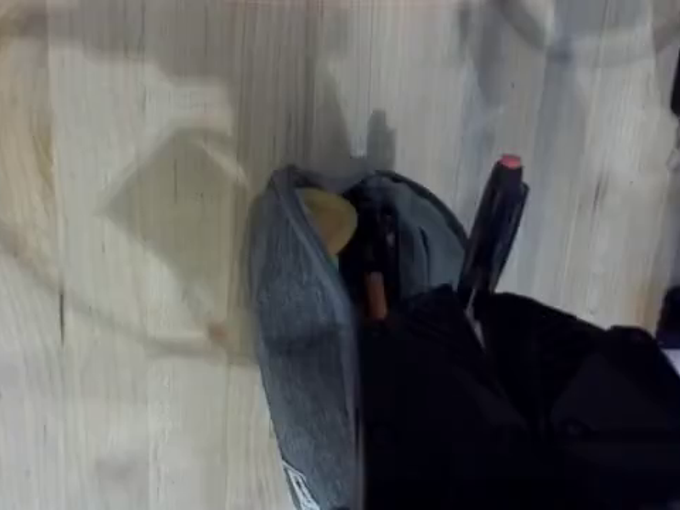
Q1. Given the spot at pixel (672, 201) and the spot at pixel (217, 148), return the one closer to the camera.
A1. the spot at pixel (217, 148)

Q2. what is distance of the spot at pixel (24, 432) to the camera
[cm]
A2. roughly 30.0cm

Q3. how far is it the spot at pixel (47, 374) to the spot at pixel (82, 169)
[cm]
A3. roughly 11.9cm

